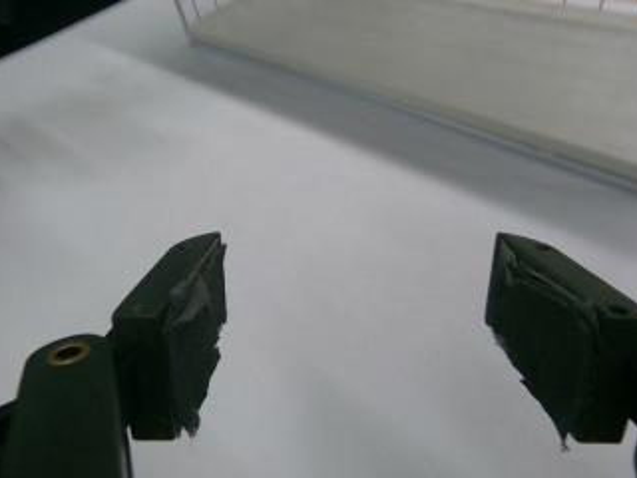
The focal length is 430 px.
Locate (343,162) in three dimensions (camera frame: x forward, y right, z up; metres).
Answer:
(0.268, 0.015, 0.047)

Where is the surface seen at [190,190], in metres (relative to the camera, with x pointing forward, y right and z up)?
(0.273, -0.081, 0.031)

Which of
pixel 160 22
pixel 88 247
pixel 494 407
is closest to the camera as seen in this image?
pixel 494 407

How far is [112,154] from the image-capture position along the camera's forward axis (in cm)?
31.1

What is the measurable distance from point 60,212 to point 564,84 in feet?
1.064

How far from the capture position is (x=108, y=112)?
1.144ft

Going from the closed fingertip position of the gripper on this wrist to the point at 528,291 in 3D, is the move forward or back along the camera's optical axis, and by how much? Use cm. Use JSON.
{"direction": "back", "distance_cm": 2.8}

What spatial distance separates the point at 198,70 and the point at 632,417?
38.1 centimetres

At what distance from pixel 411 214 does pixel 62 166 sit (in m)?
0.249

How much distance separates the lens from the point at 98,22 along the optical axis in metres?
0.468

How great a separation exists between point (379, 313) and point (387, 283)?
0.055 ft

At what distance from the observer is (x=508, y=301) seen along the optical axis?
0.304 feet

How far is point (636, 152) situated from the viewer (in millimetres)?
214

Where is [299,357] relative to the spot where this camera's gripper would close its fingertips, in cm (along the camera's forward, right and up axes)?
(7.9, -1.7, -4.6)

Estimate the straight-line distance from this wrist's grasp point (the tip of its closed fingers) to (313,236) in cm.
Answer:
12.3

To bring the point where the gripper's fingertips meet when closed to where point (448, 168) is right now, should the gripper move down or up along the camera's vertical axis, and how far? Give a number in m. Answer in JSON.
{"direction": "up", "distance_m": 0.047}

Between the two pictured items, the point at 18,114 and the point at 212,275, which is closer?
the point at 212,275

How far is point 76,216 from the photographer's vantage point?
0.273m

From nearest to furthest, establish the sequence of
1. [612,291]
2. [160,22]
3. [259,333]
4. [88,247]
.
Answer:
1. [612,291]
2. [259,333]
3. [88,247]
4. [160,22]

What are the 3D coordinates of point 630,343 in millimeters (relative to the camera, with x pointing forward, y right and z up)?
(67, 49, -16)

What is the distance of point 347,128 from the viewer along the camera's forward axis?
288mm

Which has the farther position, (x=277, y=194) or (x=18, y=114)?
(x=18, y=114)

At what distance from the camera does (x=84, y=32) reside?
0.456m

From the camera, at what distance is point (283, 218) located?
24.6cm

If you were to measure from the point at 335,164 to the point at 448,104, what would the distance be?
7.8 cm

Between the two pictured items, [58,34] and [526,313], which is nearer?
[526,313]

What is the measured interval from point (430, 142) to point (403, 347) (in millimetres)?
137
